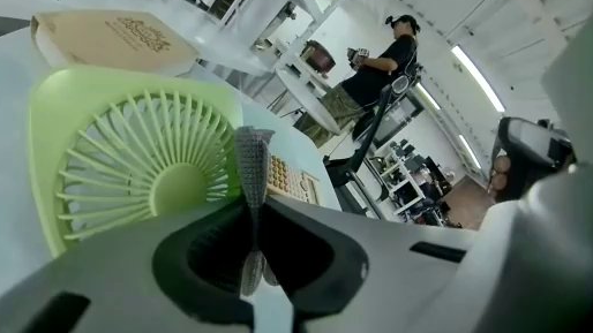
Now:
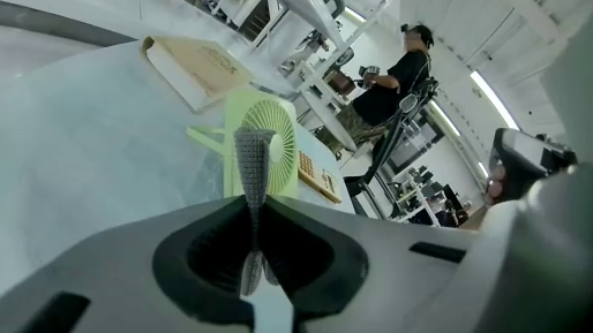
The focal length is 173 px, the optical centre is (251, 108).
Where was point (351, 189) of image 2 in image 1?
[336, 177]
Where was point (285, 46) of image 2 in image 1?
[257, 22]
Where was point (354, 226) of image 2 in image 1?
on the gripper
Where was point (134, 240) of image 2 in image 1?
on the gripper
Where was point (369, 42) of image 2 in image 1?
[346, 16]
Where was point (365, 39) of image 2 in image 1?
[341, 13]
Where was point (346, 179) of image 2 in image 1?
[330, 163]
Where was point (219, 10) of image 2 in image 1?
out of view
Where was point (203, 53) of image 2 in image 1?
[115, 26]
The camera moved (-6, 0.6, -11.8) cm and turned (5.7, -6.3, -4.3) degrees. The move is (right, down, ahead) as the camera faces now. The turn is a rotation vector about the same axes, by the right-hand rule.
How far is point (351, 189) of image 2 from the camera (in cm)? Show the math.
Match in image 1: (336, 177)
Lens distortion: too large to triangulate
Depth ≈ 66.6 cm
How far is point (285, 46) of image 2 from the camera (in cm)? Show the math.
Match in image 1: (257, 22)
Lens distortion: small
Corrected for the turn = (257, 22) rotated by (-5.7, 6.3, 4.3) degrees = (281, 43)
Parallax in x = 281 - 285 = -4 px, too small to triangulate
Depth ≈ 138.6 cm
